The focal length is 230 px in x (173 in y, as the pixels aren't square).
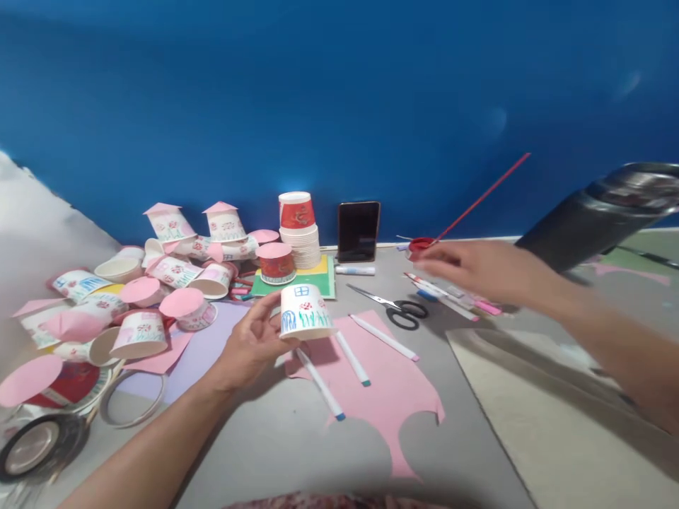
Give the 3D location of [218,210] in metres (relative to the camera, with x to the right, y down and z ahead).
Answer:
(-0.207, -0.103, 0.357)

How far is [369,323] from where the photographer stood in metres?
0.381

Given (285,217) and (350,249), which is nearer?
(285,217)

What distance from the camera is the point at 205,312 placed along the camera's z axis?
337 mm

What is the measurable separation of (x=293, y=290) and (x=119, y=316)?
0.299 metres

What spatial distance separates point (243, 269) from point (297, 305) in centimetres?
25.9

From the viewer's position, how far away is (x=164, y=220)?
13.02 inches

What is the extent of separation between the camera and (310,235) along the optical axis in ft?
1.365

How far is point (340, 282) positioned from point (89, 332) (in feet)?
1.339

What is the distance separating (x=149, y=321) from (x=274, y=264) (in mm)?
227

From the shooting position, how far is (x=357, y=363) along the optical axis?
324 millimetres

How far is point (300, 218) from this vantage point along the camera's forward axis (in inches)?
14.90

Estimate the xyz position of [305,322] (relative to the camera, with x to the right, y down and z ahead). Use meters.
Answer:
(-0.037, 0.097, 0.238)

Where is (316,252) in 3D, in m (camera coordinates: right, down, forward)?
(-0.048, -0.007, 0.448)

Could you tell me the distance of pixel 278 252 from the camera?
0.381 m

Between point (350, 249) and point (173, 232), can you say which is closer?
point (173, 232)

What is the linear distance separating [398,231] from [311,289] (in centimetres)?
35.2

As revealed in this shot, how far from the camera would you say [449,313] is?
410mm

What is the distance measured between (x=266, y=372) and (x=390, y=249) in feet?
1.295

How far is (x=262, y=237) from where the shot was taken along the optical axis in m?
0.423
